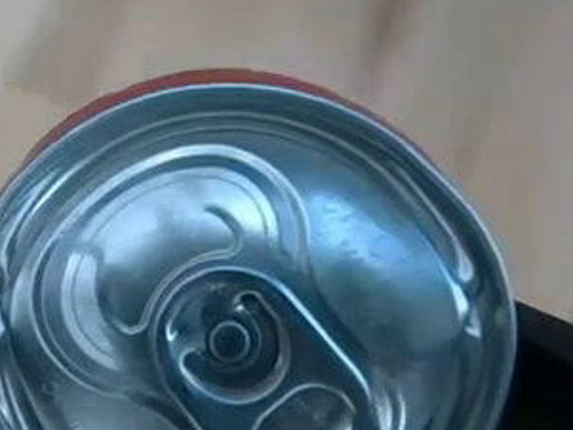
lens-to-spot at pixel (63, 337) distance	71 millimetres
the spot at pixel (454, 166) camera depth	230 millimetres
deeper object, the spot at pixel (434, 233) vs the spot at pixel (6, 59)	the spot at pixel (6, 59)
closer to camera (the spot at pixel (520, 231) vs the spot at pixel (330, 417))	the spot at pixel (330, 417)
the spot at pixel (197, 115) camera distance	74 millimetres
the spot at pixel (197, 115) / the spot at pixel (520, 231) distance	181 millimetres
